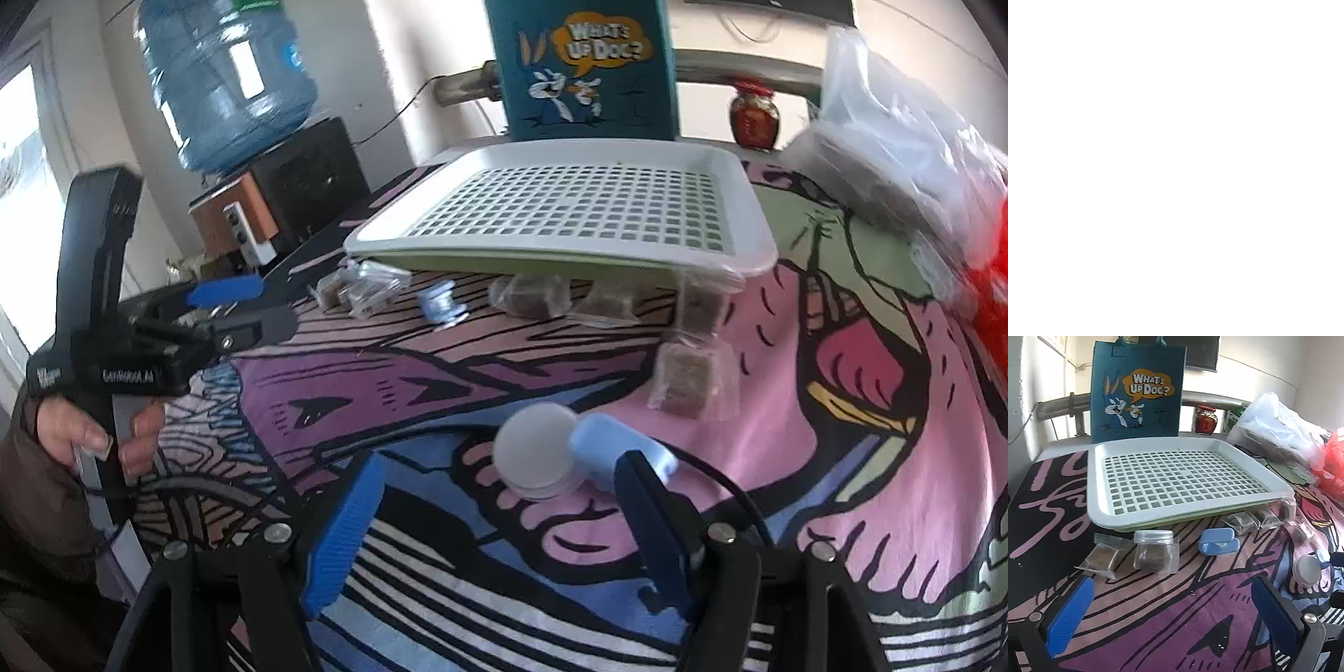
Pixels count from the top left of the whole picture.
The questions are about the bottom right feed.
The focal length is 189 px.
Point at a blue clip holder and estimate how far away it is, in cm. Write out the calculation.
Location: (1219, 545)
Edges: (1217, 528), (1219, 555)
Size in the image = √((1219 − 1217)² + (555 − 528)²) = 27 px
True size ≈ 2.8 cm
Depth = focal length × true size ÷ size in the image = 189 × 2.8 ÷ 27 = 19.6 cm
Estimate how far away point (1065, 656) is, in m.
0.10
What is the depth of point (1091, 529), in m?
0.21
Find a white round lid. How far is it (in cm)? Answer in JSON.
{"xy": [1307, 570], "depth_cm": 17.4}
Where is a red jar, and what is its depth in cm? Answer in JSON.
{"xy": [1205, 420], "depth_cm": 56.1}
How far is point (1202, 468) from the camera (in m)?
0.34
